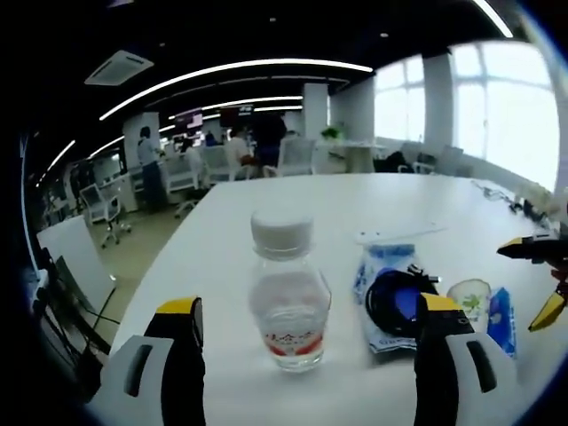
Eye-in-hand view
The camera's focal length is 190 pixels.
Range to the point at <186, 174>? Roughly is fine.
2.2 m.
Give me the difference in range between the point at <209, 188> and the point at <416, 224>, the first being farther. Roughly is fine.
2.0 m.
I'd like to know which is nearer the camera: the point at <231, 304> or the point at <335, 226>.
The point at <231, 304>.
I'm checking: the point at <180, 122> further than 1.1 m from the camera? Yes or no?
Yes.
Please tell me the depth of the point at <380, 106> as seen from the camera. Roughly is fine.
3.5 m.
